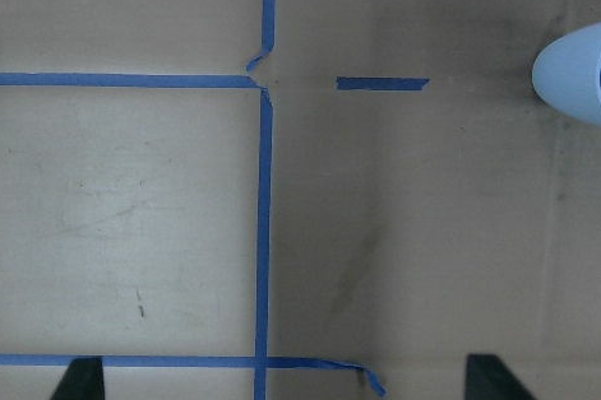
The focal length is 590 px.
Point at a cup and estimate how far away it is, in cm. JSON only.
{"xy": [591, 71], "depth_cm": 37.2}
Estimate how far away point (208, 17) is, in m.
0.463
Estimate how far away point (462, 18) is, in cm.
46.4
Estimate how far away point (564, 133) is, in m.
0.477
